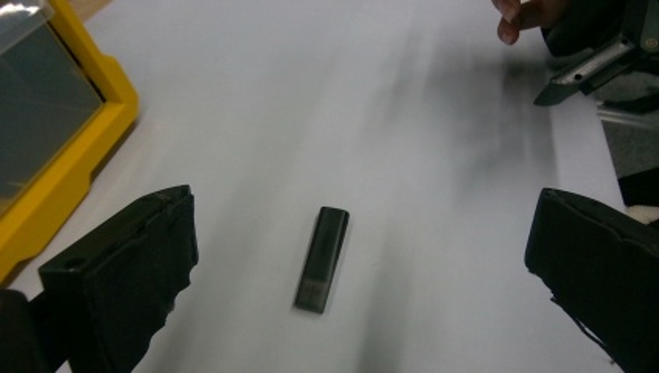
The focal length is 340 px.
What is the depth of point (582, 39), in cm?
23.1
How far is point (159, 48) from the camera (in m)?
0.33
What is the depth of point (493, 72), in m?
0.29
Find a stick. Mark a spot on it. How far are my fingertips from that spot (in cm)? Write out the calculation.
Where the fingertips would meet: pixel (358, 209), depth ~ 11.4 cm
Stick: pixel (324, 258), depth ~ 18.7 cm
Forward = object depth - fingertip depth = 18.7 - 11.4 = 7.3 cm
Right of the fingertips ~ -1.3 cm
Down from the fingertips ~ 3.2 cm
Distance = sqrt(forward**2 + right**2 + down**2) = sqrt(7.3**2 + (-1.3)**2 + 3.2**2) = 8.1 cm
